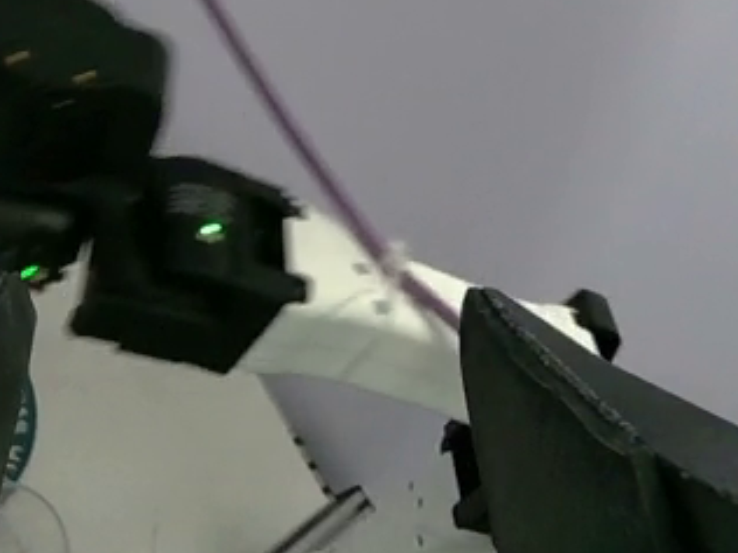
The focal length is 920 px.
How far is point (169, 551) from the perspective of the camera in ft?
2.550

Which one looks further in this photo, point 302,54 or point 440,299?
point 302,54

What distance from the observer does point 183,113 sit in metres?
1.024

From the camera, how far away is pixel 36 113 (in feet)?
0.949

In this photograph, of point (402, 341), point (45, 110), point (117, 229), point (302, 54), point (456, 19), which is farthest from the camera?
point (302, 54)

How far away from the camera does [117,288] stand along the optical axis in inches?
13.25

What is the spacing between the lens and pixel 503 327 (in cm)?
12.5

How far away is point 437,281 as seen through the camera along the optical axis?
16.97 inches

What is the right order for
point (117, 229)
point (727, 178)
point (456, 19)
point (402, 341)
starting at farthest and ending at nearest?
1. point (456, 19)
2. point (727, 178)
3. point (402, 341)
4. point (117, 229)

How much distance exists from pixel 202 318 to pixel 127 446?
484 millimetres

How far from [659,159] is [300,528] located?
48.1 centimetres

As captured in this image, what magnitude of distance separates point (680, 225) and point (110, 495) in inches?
21.09

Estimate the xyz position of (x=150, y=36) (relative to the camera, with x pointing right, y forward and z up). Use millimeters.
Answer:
(-78, 314, 86)

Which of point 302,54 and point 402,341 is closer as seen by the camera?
point 402,341

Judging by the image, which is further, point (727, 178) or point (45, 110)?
point (727, 178)

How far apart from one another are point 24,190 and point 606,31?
61.9cm

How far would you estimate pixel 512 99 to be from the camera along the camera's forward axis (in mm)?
856

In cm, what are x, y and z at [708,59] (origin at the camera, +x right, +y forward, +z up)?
(28.2, 77.7, 18.3)

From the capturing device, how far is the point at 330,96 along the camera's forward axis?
940 millimetres

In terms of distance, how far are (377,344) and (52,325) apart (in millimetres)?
489

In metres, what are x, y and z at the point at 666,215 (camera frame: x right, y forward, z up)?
(0.257, 0.819, 0.055)

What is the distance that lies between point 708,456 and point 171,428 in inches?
31.71

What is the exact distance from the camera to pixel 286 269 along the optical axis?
1.233 ft
